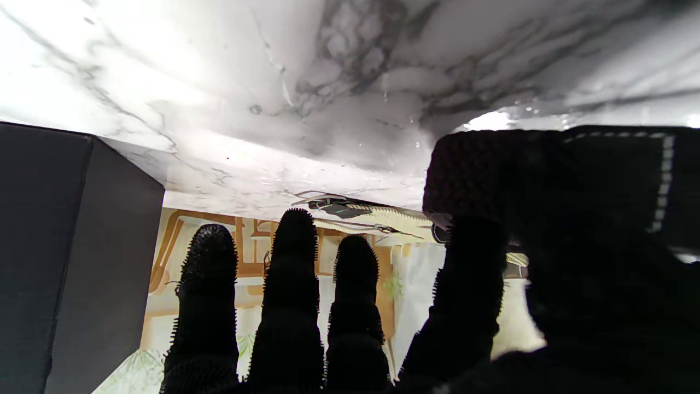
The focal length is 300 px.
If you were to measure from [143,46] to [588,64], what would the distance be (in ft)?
0.375

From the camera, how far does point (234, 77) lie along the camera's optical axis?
9.1 centimetres

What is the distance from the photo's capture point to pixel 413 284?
1.325 metres

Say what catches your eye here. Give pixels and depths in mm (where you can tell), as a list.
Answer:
- box (66, 247): 143 mm
- stitched black strap (618, 180)

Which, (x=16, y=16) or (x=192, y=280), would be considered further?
(x=192, y=280)

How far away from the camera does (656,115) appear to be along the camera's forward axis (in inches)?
3.73

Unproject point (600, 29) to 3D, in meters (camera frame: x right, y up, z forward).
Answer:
(0.054, 0.036, 0.062)

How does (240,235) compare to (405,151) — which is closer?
(405,151)

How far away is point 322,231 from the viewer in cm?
89.9

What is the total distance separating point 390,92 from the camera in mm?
94

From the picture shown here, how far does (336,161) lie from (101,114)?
108 mm

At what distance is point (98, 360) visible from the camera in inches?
7.12

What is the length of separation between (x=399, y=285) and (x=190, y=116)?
1.238 metres

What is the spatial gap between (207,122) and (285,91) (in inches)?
1.88

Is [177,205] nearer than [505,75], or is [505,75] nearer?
[505,75]

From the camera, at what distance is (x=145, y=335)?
498 millimetres

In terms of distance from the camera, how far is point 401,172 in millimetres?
181

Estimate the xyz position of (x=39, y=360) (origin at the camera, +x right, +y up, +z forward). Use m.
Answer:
(-0.138, -0.073, 0.132)
